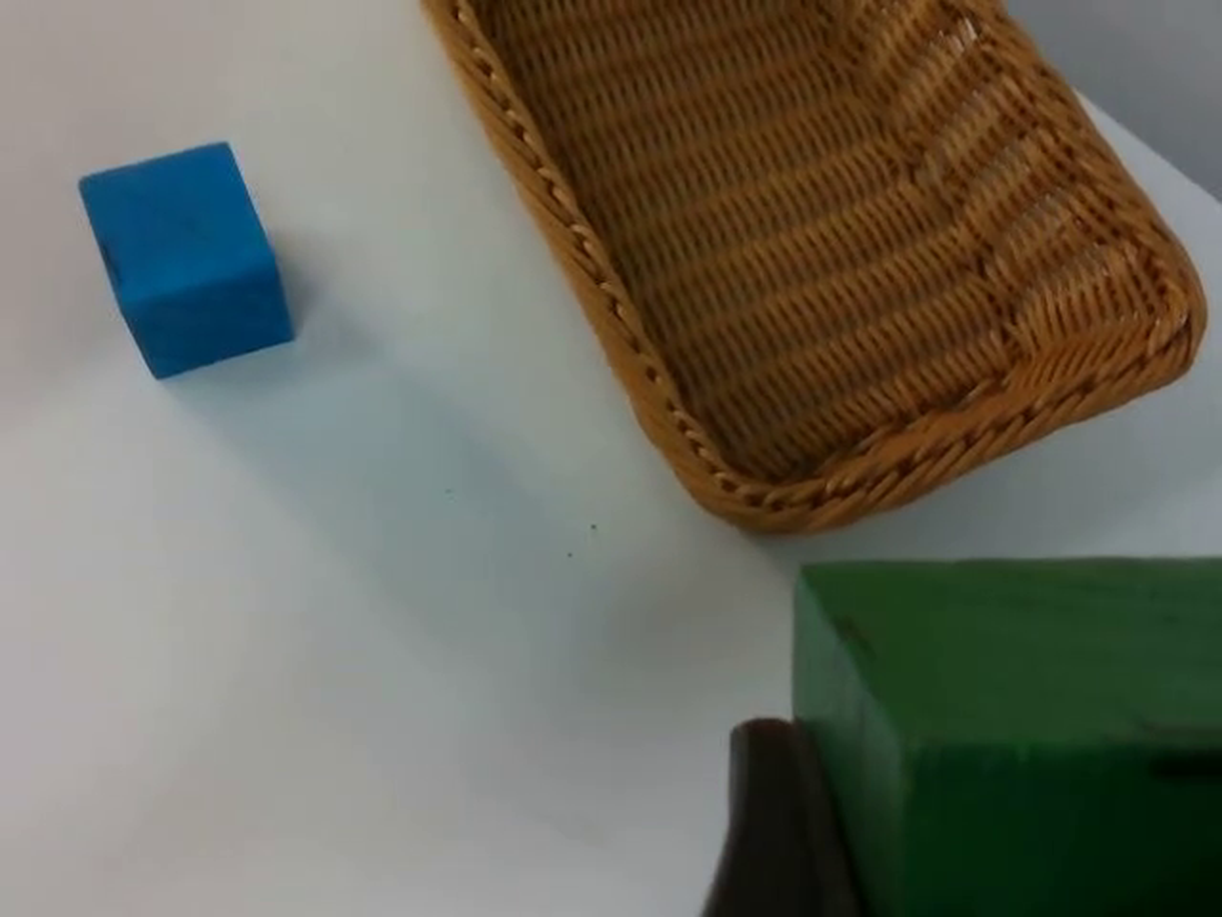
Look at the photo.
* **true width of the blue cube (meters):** 0.05
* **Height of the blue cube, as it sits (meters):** 0.05
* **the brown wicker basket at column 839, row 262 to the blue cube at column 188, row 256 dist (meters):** 0.23
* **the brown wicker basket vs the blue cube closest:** blue cube
